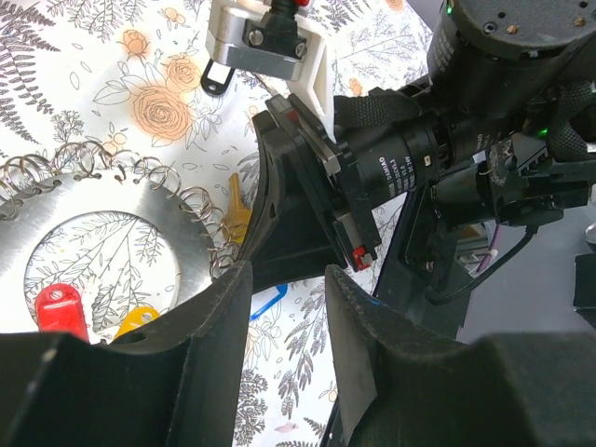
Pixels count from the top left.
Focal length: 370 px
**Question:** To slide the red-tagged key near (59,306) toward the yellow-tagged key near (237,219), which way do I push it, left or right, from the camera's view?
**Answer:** right

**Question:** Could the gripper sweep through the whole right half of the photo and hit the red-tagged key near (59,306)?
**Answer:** no

